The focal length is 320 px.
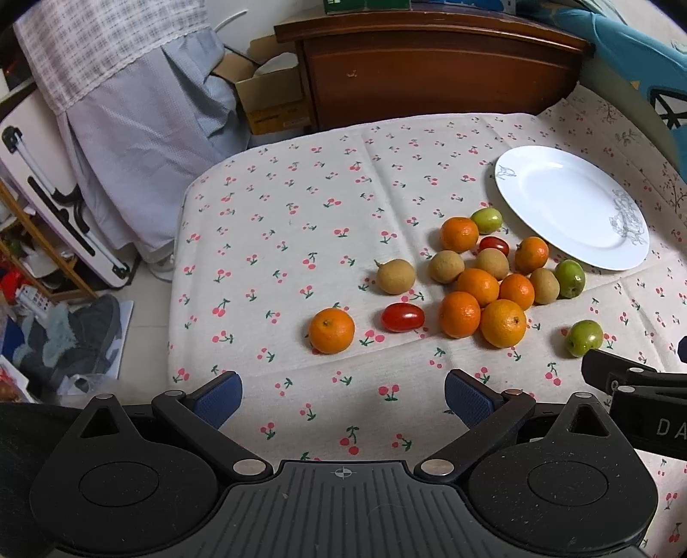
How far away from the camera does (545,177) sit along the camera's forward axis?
311 millimetres

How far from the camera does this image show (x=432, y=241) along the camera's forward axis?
0.277 meters

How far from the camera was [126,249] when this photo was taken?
2.510ft

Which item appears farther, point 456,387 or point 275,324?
point 275,324

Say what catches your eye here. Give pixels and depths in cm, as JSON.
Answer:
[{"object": "lone orange", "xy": [332, 329], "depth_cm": 21.5}, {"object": "empty white plate", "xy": [571, 206], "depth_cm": 28.3}, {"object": "dark wooden cabinet", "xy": [430, 64], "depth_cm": 36.6}, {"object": "covered rack", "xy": [107, 86], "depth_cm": 34.4}]

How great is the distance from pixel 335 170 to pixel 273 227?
107 mm

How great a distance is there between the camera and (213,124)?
528mm

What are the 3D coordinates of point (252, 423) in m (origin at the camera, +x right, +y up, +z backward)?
(-0.064, -0.089, -0.205)

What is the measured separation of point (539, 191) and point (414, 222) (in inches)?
6.31

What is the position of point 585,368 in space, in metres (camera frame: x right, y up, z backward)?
(0.129, -0.039, -0.133)

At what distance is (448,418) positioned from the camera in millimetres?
192

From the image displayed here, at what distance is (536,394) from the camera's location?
7.41 inches

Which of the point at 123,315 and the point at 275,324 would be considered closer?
the point at 275,324

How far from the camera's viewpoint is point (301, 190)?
13.35 inches

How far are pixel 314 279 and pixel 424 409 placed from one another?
5.46 inches

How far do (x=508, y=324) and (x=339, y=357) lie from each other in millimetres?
121

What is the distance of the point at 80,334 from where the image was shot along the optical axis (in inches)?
20.95

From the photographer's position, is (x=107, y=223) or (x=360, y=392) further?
(x=107, y=223)
